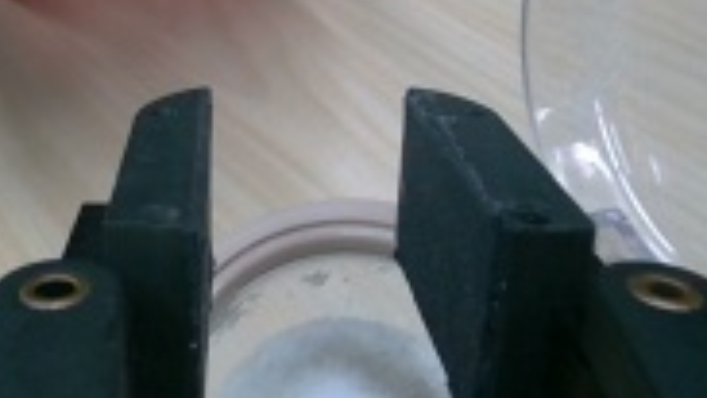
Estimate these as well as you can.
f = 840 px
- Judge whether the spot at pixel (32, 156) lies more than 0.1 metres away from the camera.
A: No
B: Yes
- B
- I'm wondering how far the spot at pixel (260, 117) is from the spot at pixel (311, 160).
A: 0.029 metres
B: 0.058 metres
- A
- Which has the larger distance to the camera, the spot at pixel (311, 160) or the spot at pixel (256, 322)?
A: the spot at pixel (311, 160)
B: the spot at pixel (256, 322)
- A
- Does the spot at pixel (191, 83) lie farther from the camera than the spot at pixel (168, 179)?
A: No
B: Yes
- B
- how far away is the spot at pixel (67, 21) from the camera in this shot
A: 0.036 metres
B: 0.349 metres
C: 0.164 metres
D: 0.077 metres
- B
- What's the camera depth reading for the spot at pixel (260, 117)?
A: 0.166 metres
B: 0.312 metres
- B
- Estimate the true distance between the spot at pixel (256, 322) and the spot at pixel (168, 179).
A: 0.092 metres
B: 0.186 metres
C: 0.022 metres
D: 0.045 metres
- A
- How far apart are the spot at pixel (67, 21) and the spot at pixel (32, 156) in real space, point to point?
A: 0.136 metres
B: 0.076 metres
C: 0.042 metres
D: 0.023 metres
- B
